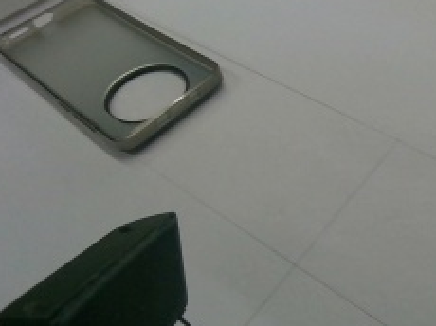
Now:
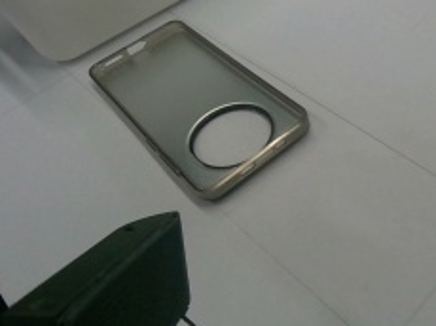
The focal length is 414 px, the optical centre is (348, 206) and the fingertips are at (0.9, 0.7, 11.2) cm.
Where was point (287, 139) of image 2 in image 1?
[200, 90]
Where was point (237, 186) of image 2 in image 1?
[155, 137]
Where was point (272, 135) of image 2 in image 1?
[186, 90]
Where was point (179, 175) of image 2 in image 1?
[94, 130]
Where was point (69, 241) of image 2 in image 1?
out of view
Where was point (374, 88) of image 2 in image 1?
[283, 43]
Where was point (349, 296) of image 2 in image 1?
[265, 220]
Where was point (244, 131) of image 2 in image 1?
[159, 89]
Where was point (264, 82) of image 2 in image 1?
[177, 43]
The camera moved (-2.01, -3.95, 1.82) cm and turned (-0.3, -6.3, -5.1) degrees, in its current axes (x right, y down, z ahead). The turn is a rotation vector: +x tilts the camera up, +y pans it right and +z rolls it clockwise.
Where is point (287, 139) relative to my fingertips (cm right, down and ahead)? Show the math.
Match in image 1: (200, 90)
Lens distortion: small
Without the rotation = (200, 90) rotated by (0.3, 6.3, 5.1) degrees = (260, 81)
Parallax in y = 81 - 139 = -58 px
Pixels from centre = 81 - 206 = -125 px
Depth = (focal length * move down - pixels from centre * move ahead) / parallax = (414 * (-3.95) - (-125) * 1.82) / (-58) = (-1635.3 - (-227.5)) / (-58) = -1407.8 / (-58) = 24.3 cm
Right of the camera = (x - centre x) * depth / focal length = (287 - 348) * 24.3 / 414 = -3.6 cm
Down from the camera = (y - centre y) * depth / focal length = (139 - 206) * 24.3 / 414 = -3.9 cm
From the fingertips = (right, down, depth) - fingertips = (-3.6, -3.9, 24.3) - (0.9, 0.7, 11.2) = (-4.5, -4.6, 13.1) cm
Would the fingertips close on that exact spot? no
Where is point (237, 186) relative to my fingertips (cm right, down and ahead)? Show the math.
Match in image 1: (155, 137)
Lens distortion: small
Without the rotation = (155, 137) rotated by (0.3, 6.3, 5.1) degrees = (214, 124)
Parallax in y = 124 - 186 = -62 px
Pixels from centre = 124 - 206 = -82 px
Depth = (focal length * move down - pixels from centre * move ahead) / parallax = (414 * (-3.95) - (-82) * 1.82) / (-62) = (-1635.3 - (-149.24)) / (-62) = -1486.06 / (-62) = 24.0 cm
Right of the camera = (x - centre x) * depth / focal length = (237 - 348) * 24.0 / 414 = -6.4 cm
Down from the camera = (y - centre y) * depth / focal length = (186 - 206) * 24.0 / 414 = -1.2 cm
From the fingertips = (right, down, depth) - fingertips = (-6.4, -1.2, 24.0) - (0.9, 0.7, 11.2) = (-7.3, -1.9, 12.8) cm
Would the fingertips close on that exact spot? no
